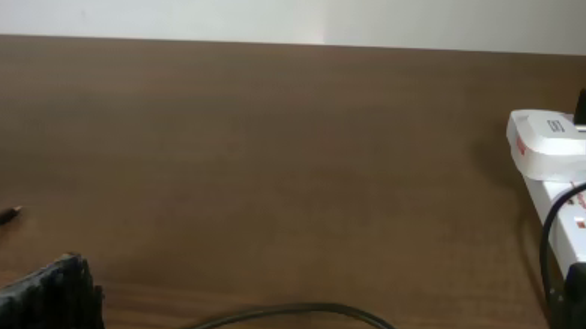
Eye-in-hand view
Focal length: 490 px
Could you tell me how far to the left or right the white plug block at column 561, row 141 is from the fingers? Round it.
0.16 meters to the right
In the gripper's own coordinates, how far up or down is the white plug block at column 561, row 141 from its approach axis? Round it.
0.10 meters down
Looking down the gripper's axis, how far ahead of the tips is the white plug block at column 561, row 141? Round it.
roughly 0.23 meters
